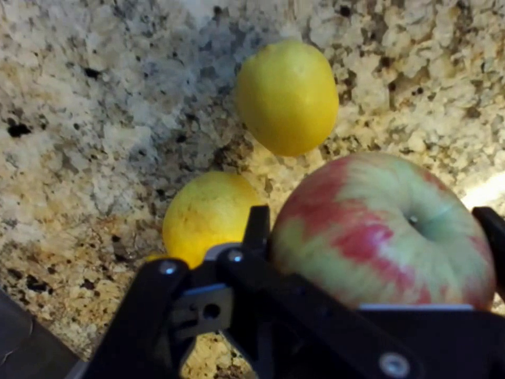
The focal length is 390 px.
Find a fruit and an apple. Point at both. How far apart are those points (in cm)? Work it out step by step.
Fruit: pixel (286, 86), depth ≈ 18.9 cm
Apple: pixel (377, 233), depth ≈ 11.4 cm
Gap across the image ≈ 7.0 cm
Depth gap = 18.9 - 11.4 = 7.5 cm
Straight-line distance = √(gap across the image² + depth gap²) = √(7.0² + 7.5²) = 10.3 cm
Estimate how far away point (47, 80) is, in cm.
26.0
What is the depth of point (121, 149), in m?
0.275
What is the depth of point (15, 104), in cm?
27.0
